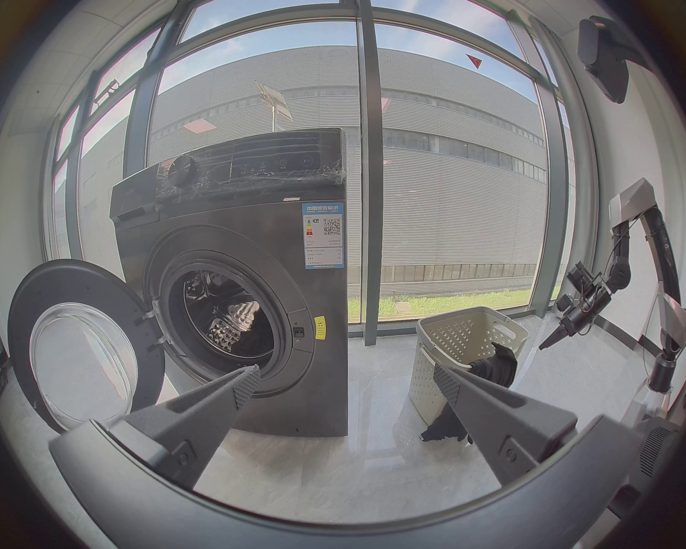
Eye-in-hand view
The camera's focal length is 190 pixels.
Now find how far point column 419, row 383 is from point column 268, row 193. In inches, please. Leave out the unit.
28.5

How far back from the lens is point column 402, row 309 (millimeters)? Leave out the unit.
1124

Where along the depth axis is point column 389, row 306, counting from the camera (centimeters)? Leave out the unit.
111.3

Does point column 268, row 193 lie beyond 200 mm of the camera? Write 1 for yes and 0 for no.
1

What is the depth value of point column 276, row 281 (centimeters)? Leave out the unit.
33.3

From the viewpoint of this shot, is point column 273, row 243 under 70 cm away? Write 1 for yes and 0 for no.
1

